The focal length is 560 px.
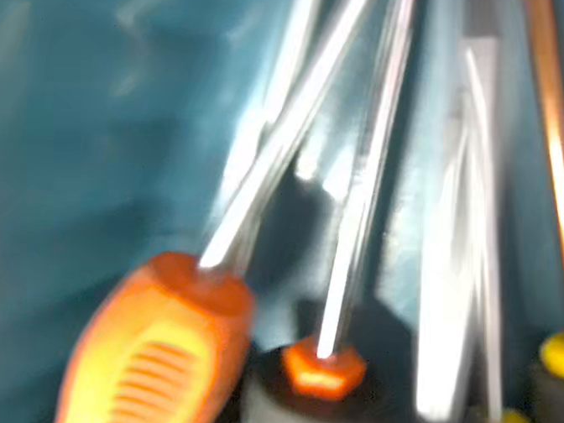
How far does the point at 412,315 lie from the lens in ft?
0.37

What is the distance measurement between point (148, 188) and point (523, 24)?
7.2 cm

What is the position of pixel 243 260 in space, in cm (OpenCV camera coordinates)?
(-0.6, 0.8, 10.5)

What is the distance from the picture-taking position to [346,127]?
108 mm

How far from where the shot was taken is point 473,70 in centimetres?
9.7

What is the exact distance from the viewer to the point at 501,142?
99 millimetres

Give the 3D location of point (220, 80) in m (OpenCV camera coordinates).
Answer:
(-0.010, -0.022, 0.106)

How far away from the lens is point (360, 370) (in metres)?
0.10

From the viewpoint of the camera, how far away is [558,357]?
9.5 centimetres

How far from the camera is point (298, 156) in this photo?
111 mm

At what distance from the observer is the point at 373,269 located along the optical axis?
11.3 cm

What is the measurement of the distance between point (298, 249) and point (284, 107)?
0.03 meters

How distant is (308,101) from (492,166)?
3.4cm

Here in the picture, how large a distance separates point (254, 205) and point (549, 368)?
0.198 feet

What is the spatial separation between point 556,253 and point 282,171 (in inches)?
2.13

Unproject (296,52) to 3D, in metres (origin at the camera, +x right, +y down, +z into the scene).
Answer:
(0.003, -0.027, 0.103)

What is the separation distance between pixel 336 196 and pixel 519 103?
0.04m

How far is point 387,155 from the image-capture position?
0.11 metres
